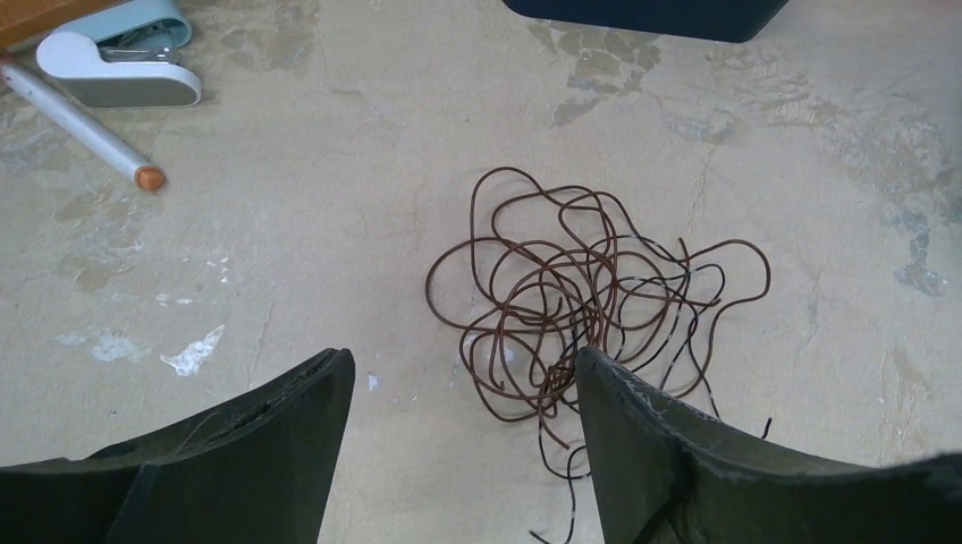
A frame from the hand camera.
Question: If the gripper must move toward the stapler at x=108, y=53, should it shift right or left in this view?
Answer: Left

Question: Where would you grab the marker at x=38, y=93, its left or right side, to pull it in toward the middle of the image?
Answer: Right

